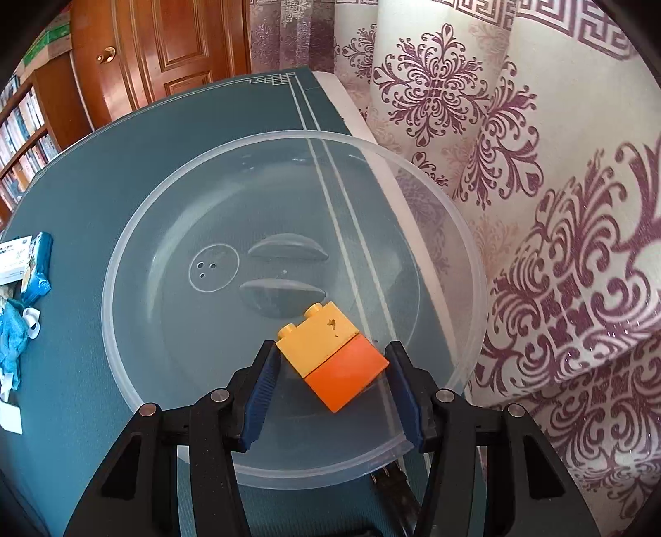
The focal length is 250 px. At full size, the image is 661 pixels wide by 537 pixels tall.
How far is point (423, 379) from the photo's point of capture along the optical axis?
0.083 metres

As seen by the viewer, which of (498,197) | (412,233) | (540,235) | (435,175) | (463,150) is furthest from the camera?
(435,175)

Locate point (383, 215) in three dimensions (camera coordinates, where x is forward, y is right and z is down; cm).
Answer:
(17.9, 3.8, -4.7)

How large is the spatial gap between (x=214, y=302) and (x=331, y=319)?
79 mm

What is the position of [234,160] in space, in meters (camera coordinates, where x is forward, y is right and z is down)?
(0.164, -0.072, -0.089)

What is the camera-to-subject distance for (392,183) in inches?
6.87

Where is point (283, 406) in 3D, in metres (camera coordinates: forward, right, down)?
(0.118, -0.025, 0.065)

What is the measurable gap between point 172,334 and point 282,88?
1.241 ft

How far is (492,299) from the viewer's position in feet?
0.400

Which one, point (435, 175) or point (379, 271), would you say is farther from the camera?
point (435, 175)

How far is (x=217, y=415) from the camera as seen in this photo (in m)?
0.064

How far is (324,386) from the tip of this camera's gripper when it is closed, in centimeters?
3.6

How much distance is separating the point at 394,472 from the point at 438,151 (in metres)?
0.305

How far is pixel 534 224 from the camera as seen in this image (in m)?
0.108

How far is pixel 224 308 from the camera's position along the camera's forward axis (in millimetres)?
142

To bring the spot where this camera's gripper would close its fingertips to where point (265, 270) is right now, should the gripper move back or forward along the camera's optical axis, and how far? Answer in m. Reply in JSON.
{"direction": "forward", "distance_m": 0.026}

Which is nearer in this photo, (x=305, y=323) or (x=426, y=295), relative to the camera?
(x=305, y=323)

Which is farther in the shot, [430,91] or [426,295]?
[430,91]

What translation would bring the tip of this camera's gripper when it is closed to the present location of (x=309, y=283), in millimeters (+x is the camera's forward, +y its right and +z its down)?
(23, -14, -34)

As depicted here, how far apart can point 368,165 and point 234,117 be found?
212 millimetres

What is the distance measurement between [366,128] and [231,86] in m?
0.281

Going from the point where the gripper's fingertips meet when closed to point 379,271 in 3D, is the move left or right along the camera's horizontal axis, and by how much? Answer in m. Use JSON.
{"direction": "right", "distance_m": 0.029}

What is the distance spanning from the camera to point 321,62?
371 millimetres

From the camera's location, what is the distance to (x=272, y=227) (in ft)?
0.554

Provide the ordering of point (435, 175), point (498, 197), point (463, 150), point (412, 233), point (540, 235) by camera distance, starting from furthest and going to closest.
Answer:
point (435, 175) > point (463, 150) > point (412, 233) > point (498, 197) > point (540, 235)

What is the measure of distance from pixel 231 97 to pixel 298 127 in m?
0.172

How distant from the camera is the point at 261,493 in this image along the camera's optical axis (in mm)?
95
